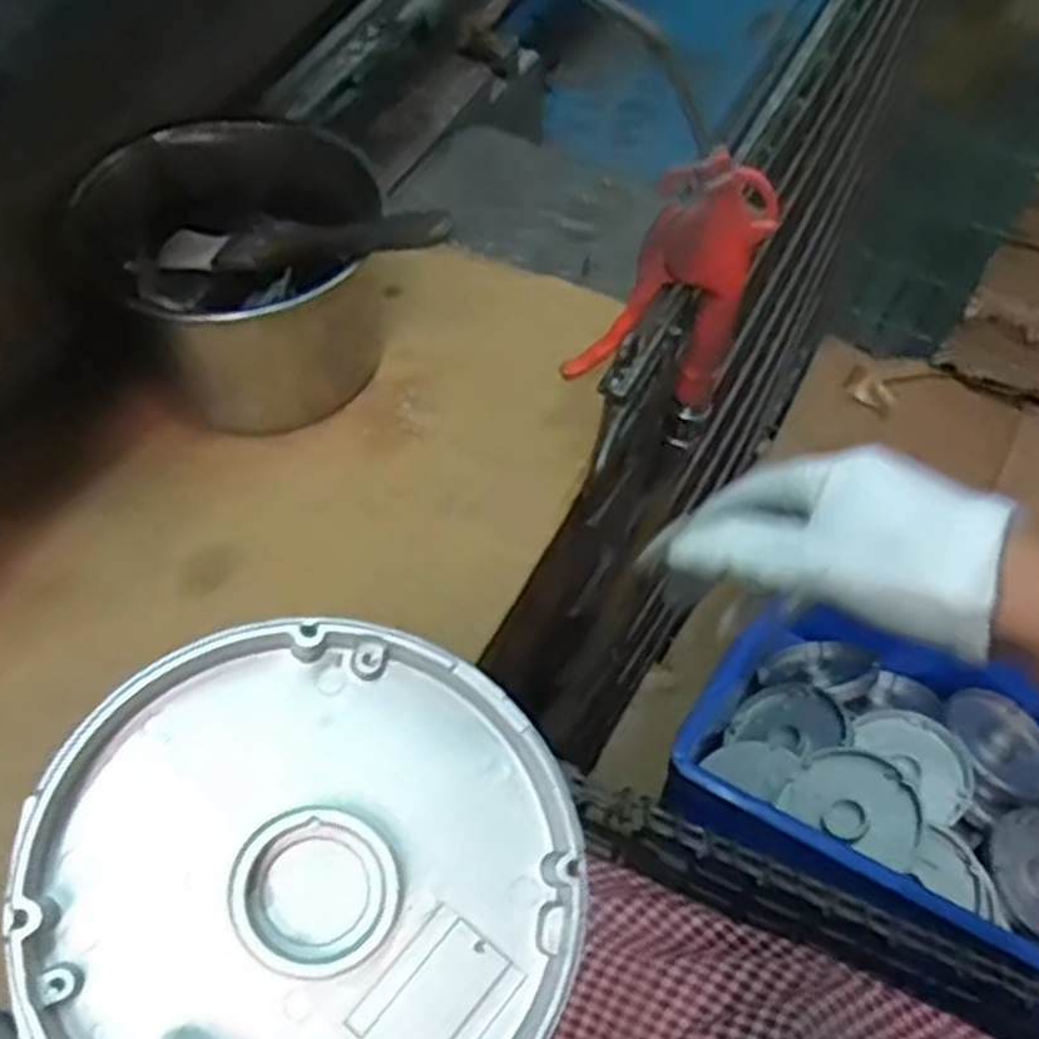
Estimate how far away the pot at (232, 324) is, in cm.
49.6
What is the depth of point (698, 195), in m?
0.473
